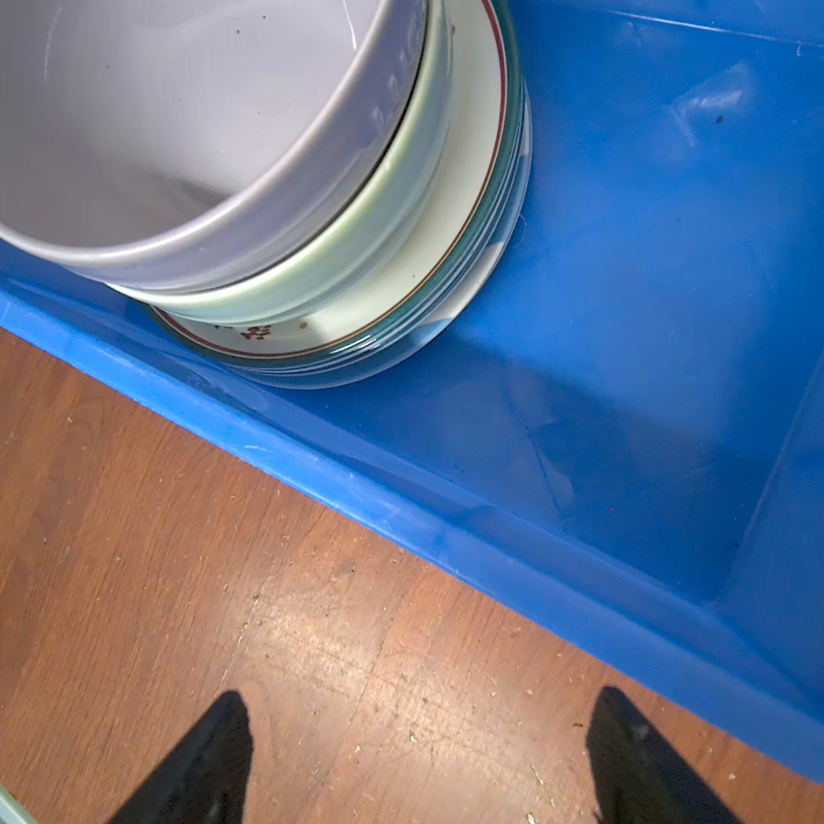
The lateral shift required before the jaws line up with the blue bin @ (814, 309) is six inches right.
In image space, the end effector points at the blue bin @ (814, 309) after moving up.
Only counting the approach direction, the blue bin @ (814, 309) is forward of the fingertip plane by five inches.
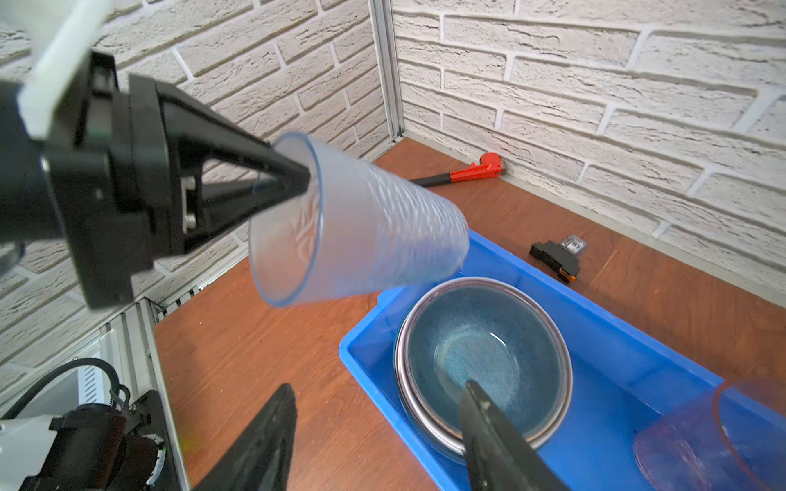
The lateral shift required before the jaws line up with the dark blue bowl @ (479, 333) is five inches right.
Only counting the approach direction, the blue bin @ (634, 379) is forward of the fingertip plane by six inches.
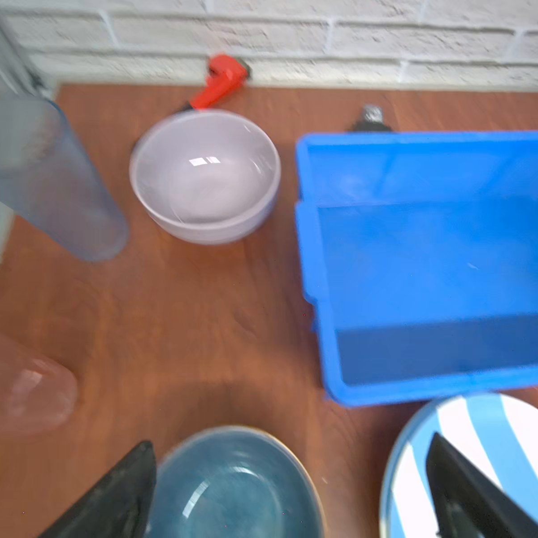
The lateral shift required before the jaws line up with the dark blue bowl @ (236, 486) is two inches left.
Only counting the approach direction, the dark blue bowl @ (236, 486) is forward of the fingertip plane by four inches.
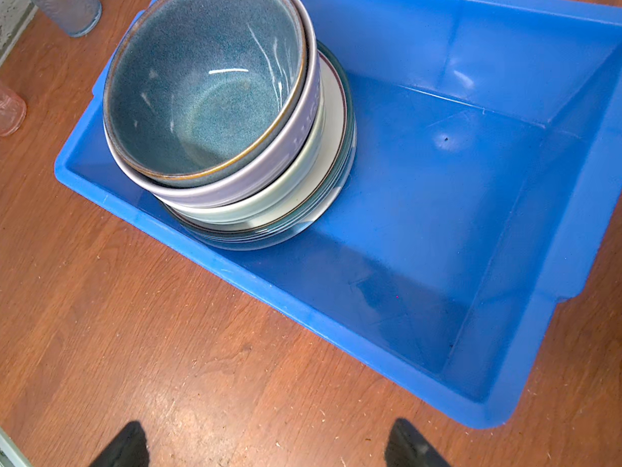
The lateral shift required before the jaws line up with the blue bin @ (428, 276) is five inches right.
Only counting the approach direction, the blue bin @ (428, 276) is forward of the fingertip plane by seven inches.
